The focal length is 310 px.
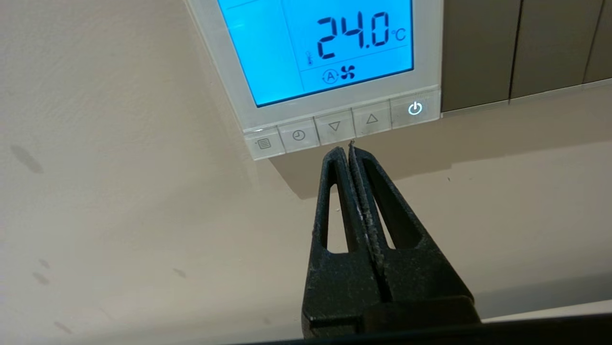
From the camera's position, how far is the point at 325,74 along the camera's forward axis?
0.118 meters

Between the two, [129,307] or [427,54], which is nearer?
[427,54]

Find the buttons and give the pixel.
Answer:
[335,126]

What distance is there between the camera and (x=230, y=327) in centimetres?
26.6

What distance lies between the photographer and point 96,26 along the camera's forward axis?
0.119m

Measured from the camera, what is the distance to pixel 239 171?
165mm

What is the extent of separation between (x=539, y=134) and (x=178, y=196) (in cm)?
20.0

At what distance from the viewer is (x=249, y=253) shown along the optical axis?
0.677 ft

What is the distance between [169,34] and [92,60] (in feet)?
0.117

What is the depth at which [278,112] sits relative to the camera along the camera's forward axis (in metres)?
0.126

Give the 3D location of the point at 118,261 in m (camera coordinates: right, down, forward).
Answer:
(-0.129, 0.059, 0.208)

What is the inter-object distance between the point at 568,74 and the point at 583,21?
0.020 m

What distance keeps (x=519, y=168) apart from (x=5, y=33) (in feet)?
0.830

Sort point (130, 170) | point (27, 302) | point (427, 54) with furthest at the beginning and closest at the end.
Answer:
point (27, 302), point (130, 170), point (427, 54)

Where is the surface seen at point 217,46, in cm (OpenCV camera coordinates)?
(-3.2, -4.5, 10.8)

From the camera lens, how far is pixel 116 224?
185 millimetres

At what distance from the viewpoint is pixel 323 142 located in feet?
0.443

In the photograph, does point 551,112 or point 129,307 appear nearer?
point 551,112

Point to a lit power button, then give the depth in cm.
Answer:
(415,109), 12.7 cm
